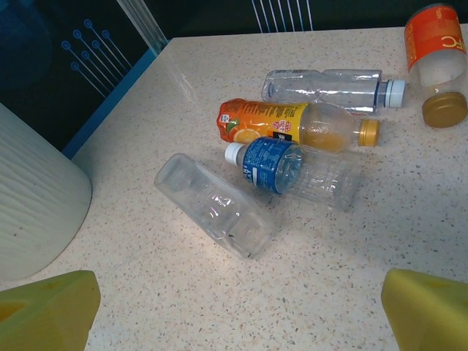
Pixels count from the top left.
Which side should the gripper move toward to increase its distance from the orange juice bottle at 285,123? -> Left
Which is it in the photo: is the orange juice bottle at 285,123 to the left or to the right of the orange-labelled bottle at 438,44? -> Left
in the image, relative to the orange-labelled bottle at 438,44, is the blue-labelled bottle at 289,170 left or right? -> Left
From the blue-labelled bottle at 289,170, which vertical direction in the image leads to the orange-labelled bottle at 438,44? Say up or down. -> Up
